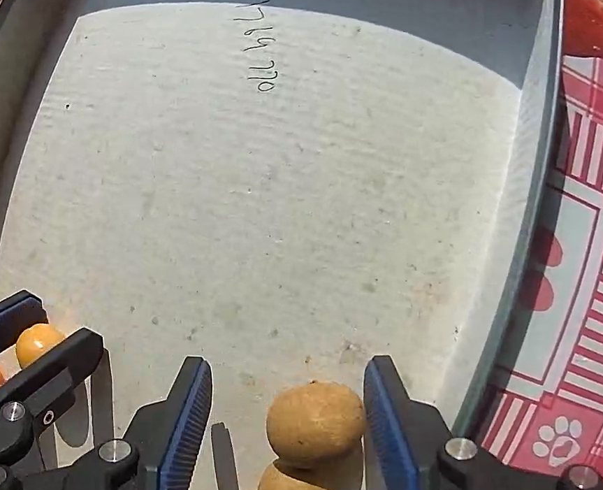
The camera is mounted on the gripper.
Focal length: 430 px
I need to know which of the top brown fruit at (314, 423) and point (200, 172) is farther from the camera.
point (200, 172)

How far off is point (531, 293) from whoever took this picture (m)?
0.124 m

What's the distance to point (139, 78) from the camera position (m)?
0.149 m

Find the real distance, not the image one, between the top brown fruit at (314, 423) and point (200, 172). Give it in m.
0.088 m

